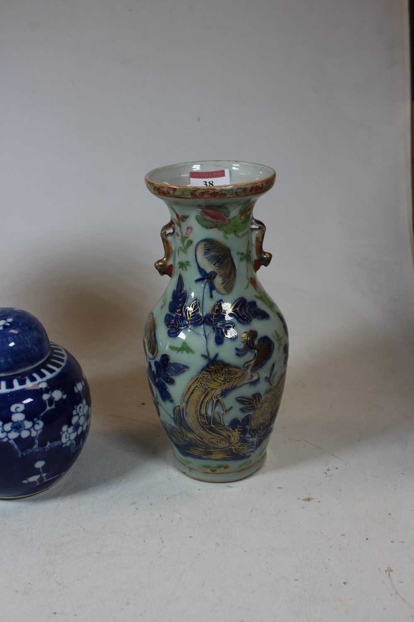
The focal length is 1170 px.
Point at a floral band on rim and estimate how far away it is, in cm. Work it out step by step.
Pixel: (211, 191)
Edge pixels: (150, 191), (272, 185)
Apparent size = √((272 − 150)² + (191 − 185)²) = 122 px
Physical size ≈ 9.3 cm
Distance from the camera = focal length × physical size ÷ apparent size = 1170 × 9.3 ÷ 122 = 89.2 cm
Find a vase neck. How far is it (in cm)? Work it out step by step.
Pixel: (211, 226)
Edge pixels: (173, 231), (251, 221)
Apparent size = √((251 − 173)² + (231 − 221)²) = 79 px
Physical size ≈ 6.2 cm
Distance from the camera = focal length × physical size ÷ apparent size = 1170 × 6.2 ÷ 79 = 91.8 cm
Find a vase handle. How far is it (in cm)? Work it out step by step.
Pixel: (168, 250)
Edge pixels: (163, 275), (171, 218)
Apparent size = √((171 − 163)² + (275 − 218)²) = 58 px
Physical size ≈ 4.7 cm
Distance from the camera = focal length × physical size ÷ apparent size = 1170 × 4.7 ÷ 58 = 94.8 cm
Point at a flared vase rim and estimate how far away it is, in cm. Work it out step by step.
Pixel: (214, 190)
Edge pixels: (146, 183), (274, 180)
Apparent size = √((274 − 146)² + (183 − 180)²) = 128 px
Physical size ≈ 9.8 cm
Distance from the camera = focal length × physical size ÷ apparent size = 1170 × 9.8 ÷ 128 = 89.6 cm
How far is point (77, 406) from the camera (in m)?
0.946
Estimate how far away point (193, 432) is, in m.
0.955
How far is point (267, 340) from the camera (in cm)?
93.9
